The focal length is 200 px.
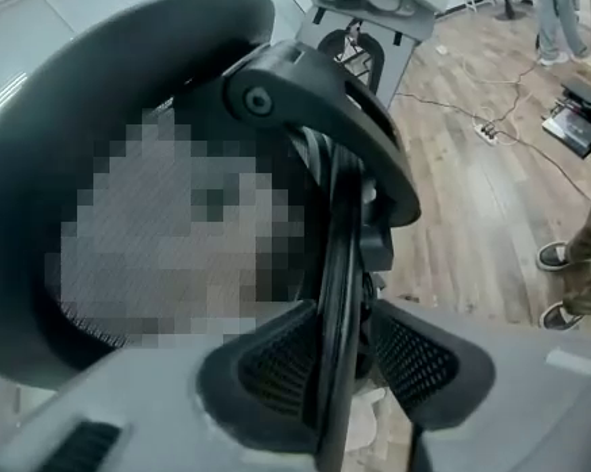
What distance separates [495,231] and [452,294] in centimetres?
35.0

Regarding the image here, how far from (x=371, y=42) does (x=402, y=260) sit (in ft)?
3.28

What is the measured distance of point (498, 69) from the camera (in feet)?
2.49

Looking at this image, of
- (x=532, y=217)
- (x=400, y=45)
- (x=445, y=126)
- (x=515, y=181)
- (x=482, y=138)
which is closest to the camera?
(x=400, y=45)

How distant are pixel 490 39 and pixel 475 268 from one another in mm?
2424

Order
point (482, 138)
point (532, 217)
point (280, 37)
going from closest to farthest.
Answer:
point (532, 217), point (482, 138), point (280, 37)

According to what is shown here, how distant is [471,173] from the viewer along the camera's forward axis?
2.614 feet

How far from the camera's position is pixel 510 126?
656 millimetres

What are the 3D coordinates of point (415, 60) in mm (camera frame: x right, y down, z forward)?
(1309, -2051, 1558)

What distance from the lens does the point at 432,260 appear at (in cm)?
83.2

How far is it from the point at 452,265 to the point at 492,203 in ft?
1.23

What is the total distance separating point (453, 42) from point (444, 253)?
2.56 m

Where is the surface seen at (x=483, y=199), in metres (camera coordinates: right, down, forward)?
(0.903, -0.151, 0.717)

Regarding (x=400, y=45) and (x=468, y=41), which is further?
(x=468, y=41)

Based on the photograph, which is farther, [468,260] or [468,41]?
[468,41]

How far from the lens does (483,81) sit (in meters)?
0.85

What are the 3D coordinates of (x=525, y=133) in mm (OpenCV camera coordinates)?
(1247, -536, 582)

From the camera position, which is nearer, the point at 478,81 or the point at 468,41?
the point at 478,81

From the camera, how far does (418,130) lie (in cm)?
117.2

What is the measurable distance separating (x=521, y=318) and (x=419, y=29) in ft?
3.18

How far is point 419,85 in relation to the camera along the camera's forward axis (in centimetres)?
134.5

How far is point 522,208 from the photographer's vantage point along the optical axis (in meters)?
0.56

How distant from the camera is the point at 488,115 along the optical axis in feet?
2.55
